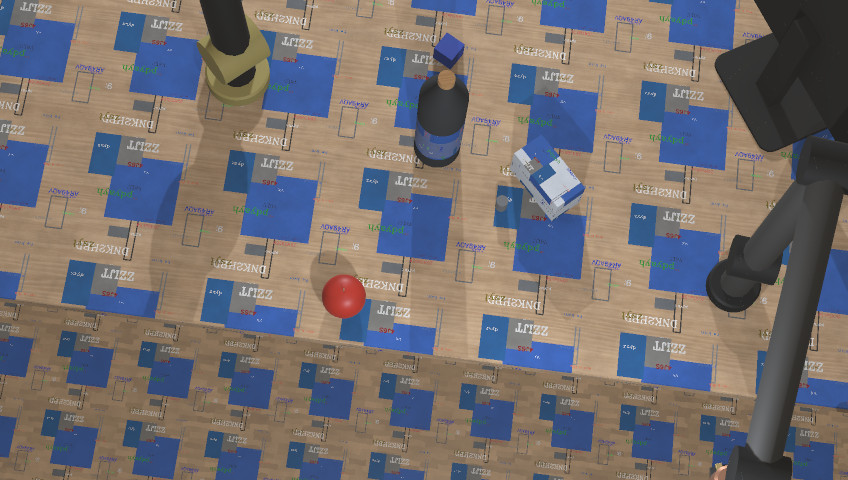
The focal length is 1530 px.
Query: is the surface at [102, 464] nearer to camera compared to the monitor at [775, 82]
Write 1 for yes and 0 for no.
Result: 0
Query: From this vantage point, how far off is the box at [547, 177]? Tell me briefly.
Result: It's roughly 2.81 meters from the lens.
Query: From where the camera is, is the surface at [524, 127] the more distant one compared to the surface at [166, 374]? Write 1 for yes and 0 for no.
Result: 0
